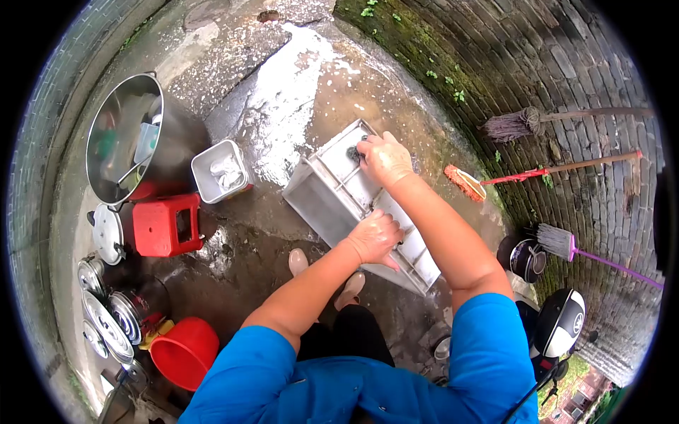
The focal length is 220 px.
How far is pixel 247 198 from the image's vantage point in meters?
1.01

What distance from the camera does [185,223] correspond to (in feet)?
3.24

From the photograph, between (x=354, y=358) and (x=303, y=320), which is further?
(x=354, y=358)

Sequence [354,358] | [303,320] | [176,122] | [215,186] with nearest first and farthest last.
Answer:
[303,320]
[354,358]
[176,122]
[215,186]

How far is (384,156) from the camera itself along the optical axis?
14.31 inches

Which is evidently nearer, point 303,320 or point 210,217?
point 303,320

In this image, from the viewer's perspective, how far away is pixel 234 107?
92.7cm

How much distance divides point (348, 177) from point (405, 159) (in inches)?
4.89

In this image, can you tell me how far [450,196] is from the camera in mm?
1247

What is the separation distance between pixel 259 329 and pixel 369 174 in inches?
12.65

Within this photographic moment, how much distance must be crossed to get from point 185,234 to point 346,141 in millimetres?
1173

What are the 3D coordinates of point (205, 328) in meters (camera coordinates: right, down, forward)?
(-0.791, 0.626, 0.976)

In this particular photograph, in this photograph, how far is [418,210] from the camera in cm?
32.6

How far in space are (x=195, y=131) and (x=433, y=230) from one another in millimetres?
1038

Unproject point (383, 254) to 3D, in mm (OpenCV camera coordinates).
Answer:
(85, 65, 430)

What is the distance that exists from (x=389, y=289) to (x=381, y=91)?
1155mm

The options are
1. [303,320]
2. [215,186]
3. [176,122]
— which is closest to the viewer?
[303,320]

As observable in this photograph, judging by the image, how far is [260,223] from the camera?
103.9 centimetres

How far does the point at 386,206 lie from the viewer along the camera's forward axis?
481 mm

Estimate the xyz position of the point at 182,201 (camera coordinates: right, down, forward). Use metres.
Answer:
(-0.724, -0.094, 0.798)

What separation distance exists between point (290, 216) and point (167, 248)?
63.1cm

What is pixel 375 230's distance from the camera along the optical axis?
422mm
